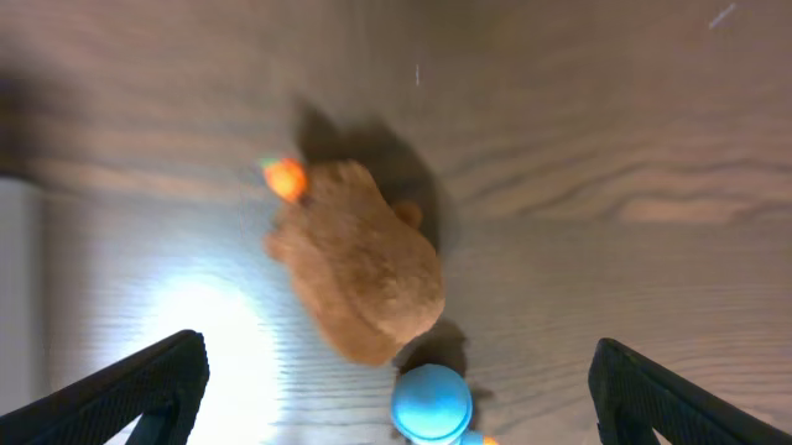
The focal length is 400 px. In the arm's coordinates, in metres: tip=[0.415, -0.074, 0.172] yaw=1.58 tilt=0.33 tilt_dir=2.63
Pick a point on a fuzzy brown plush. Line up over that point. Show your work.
Fuzzy brown plush: pixel (355, 254)
Where the gripper would land: (358, 263)
Offset right in the picture ~ -0.001 m
Offset up in the picture ~ 0.004 m
Picture right, in the arm's axes = (cos(yaw), sin(yaw)) = (cos(1.58), sin(1.58)) = (-0.009, 1.000)
Picture up, in the arm's axes = (-sin(yaw), cos(yaw)) = (-1.000, -0.009)
Move = offset right * picture right + offset up * picture up = -0.001 * (-0.009, 1.000) + 0.004 * (-1.000, -0.009) = (-0.004, -0.001) m
Target = tip + move = (0.415, -0.074) + (-0.004, -0.001) = (0.411, -0.075) m
Length of the move = sqrt((-0.004)**2 + (-0.001)**2) = 0.004 m
Lined up before moving (within 0.02 m)? 0.004 < 0.02, so yes
